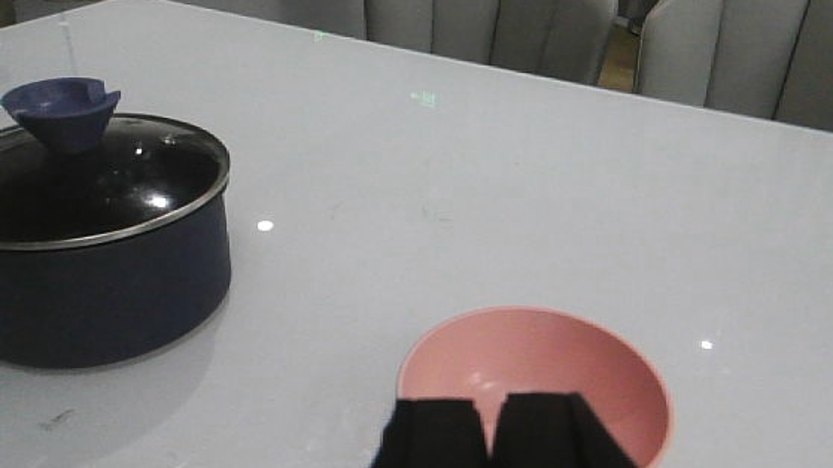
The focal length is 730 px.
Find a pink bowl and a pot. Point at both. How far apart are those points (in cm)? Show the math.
Pink bowl: pixel (596, 367), depth ≈ 39.9 cm
Pot: pixel (119, 292), depth ≈ 40.2 cm
Difference across the image ≈ 26.2 cm
Depth difference = 40.2 − 39.9 = 0.3 cm
Distance = √(difference across the image² + depth difference²) = √(26.2² + 0.3²) = 26.2 cm
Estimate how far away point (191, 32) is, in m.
0.964
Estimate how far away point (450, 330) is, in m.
0.394
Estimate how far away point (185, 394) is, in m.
0.415
